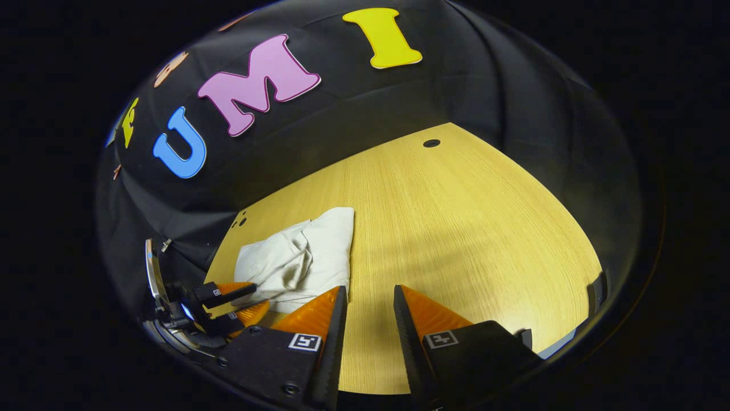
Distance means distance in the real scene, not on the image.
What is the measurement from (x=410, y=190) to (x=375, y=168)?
0.189 m

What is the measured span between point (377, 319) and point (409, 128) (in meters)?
0.701

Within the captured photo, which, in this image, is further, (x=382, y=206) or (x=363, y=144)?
(x=363, y=144)

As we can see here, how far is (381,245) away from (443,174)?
0.249 m

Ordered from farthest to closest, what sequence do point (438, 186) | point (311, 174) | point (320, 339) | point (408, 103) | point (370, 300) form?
point (311, 174) → point (408, 103) → point (438, 186) → point (370, 300) → point (320, 339)

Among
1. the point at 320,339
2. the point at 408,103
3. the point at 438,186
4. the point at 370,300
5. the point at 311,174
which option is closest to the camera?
the point at 320,339

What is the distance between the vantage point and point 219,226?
2.657 ft

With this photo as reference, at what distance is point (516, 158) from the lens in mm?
451

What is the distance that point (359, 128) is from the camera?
0.608m

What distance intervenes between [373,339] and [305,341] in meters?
0.221

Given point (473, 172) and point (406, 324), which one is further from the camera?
point (473, 172)

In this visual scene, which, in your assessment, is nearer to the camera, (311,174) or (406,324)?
(406,324)

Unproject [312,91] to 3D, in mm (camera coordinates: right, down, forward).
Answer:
(-179, -449, 466)

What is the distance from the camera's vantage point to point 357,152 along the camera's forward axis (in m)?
0.692

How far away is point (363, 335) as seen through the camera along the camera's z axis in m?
0.225

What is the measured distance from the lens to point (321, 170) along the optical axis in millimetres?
726

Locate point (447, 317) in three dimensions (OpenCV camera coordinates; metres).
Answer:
(0.052, 0.077, 0.088)

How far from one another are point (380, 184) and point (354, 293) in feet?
1.053

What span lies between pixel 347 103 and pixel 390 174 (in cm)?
33.2

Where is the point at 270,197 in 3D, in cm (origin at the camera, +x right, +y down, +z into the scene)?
(-46.2, -6.8, 78.9)

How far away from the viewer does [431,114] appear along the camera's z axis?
1.915ft

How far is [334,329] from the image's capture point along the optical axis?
0.278 ft

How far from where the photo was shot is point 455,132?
1.733 ft
